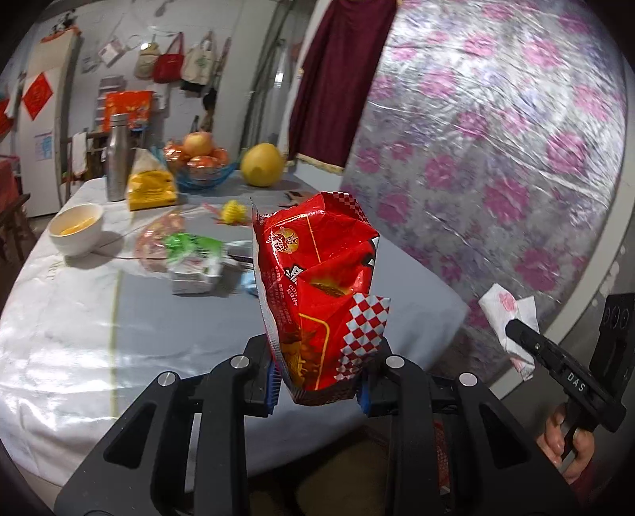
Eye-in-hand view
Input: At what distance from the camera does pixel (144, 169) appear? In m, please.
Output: 0.423
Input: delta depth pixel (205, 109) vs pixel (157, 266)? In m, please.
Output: 1.627
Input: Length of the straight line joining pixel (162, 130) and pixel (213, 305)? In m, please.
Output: 2.465
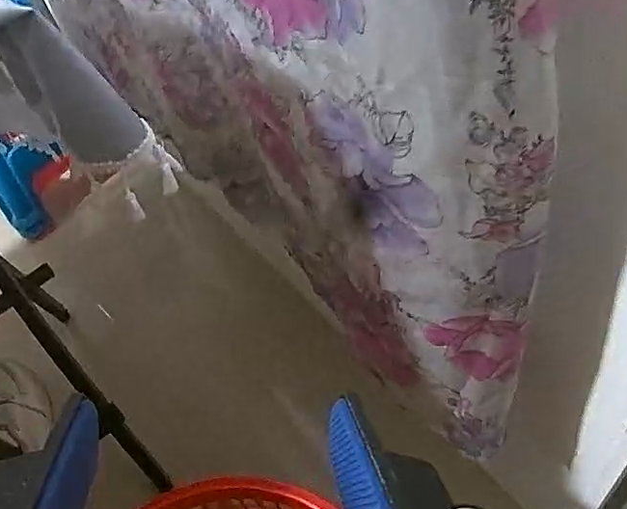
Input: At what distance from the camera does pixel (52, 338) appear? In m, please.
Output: 0.726
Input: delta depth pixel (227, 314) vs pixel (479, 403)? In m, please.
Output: 0.673
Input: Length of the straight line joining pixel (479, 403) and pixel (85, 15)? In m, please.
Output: 0.692
